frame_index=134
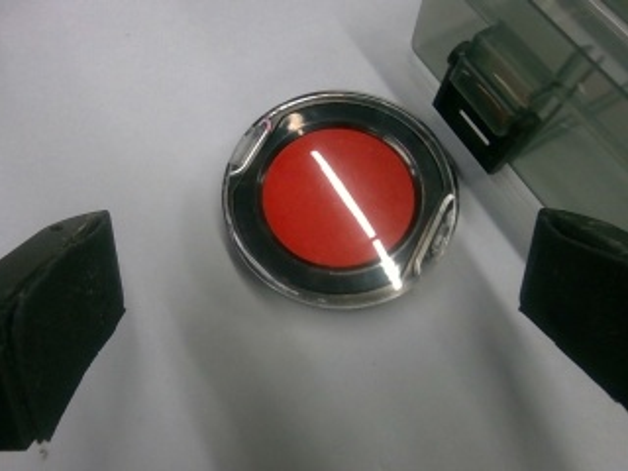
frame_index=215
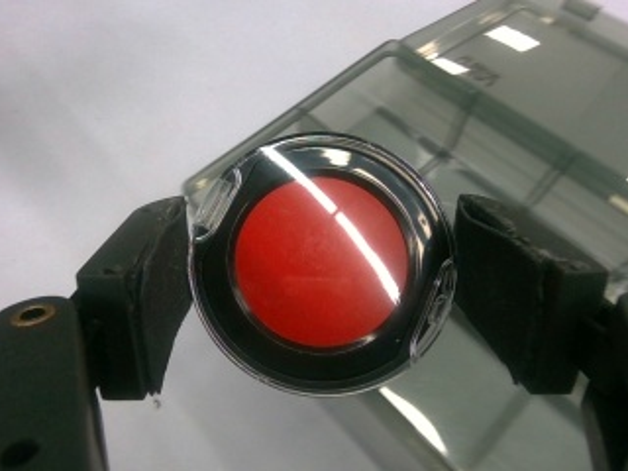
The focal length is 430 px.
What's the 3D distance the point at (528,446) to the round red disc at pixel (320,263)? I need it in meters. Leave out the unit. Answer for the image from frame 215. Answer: 0.128
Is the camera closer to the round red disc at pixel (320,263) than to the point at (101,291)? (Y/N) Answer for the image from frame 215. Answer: N
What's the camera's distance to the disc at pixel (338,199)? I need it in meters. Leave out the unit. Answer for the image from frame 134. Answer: 0.110
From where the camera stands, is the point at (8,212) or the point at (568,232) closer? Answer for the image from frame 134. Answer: point at (568,232)
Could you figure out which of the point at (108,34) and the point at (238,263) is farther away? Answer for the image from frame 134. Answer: point at (108,34)
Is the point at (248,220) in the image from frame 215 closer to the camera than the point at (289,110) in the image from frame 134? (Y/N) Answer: Y
